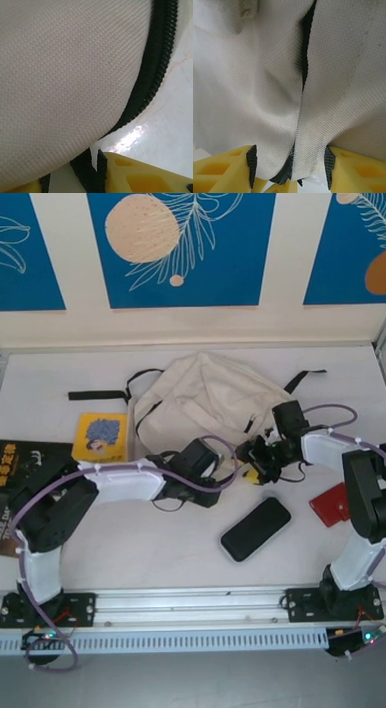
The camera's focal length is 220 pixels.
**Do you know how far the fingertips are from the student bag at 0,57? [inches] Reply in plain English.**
Something like 2.2 inches.

